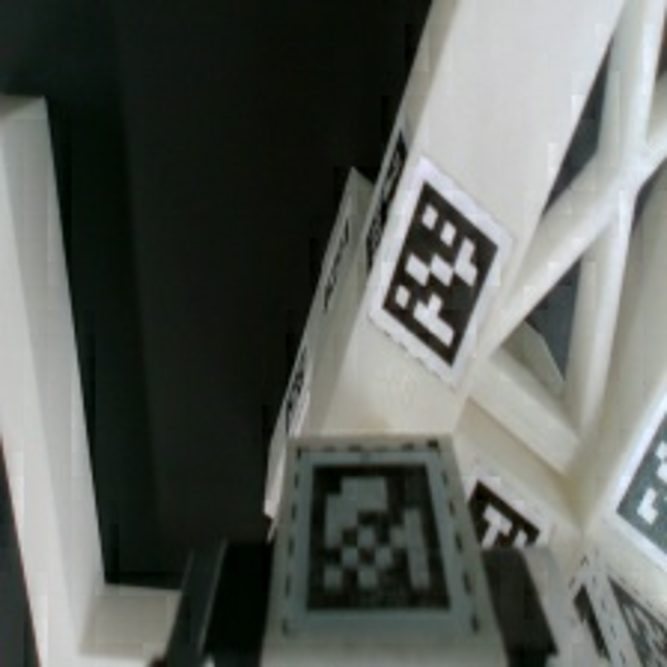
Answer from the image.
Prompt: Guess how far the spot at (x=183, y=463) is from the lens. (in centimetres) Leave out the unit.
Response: 24.5

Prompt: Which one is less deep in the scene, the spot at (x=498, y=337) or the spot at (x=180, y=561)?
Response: spot at (x=498, y=337)

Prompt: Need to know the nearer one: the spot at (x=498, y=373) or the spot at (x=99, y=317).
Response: spot at (x=498, y=373)

